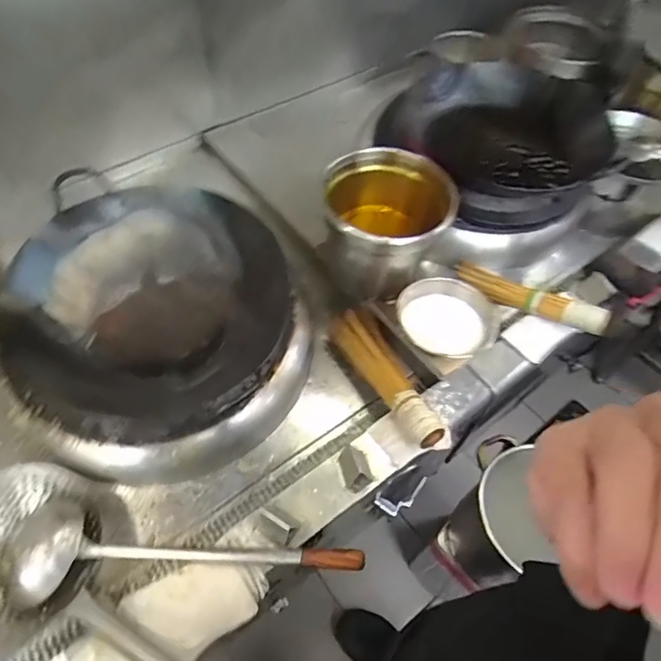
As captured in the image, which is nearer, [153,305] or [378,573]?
[153,305]

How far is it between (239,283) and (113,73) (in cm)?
86.6

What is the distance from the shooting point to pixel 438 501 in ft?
5.054

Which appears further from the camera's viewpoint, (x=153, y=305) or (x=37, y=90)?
(x=37, y=90)

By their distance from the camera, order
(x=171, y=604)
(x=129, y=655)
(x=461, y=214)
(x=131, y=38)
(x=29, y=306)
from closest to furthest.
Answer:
(x=129, y=655) < (x=171, y=604) < (x=29, y=306) < (x=461, y=214) < (x=131, y=38)

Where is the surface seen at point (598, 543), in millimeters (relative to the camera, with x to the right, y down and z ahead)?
(94, 75, 179)

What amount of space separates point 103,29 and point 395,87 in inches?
29.67

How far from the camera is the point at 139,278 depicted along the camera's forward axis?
0.897m

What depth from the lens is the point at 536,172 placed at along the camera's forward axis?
1.104 meters

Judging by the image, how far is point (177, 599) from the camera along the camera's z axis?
0.681 m

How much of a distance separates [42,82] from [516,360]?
1342mm

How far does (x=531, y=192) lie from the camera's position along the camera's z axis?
40.84 inches

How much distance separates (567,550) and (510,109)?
1.240 m

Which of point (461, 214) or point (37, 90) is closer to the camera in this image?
point (461, 214)

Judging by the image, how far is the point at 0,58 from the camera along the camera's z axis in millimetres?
1204

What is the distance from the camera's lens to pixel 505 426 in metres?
1.740

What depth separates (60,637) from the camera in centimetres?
70.2

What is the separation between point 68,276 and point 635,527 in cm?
89.2

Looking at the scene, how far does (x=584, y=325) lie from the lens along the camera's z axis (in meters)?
0.930

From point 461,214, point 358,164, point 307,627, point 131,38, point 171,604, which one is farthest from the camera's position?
point 307,627

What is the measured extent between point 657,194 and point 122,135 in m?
1.449

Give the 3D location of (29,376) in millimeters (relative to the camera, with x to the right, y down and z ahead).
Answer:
(-421, 65, 689)

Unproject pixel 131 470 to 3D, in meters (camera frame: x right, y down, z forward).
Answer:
(-0.310, 0.218, 0.769)
